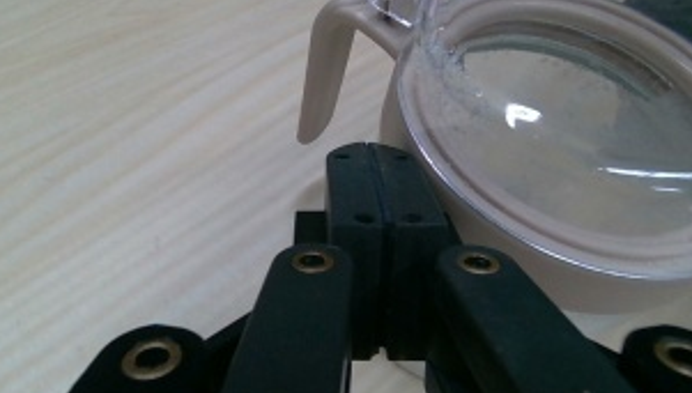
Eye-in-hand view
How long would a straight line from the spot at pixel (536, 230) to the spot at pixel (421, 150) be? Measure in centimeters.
Approximately 2.7 cm.

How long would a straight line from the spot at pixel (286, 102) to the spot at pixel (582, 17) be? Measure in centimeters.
Approximately 13.9 cm.

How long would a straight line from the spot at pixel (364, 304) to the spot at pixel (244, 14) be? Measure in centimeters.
Approximately 20.3 cm.

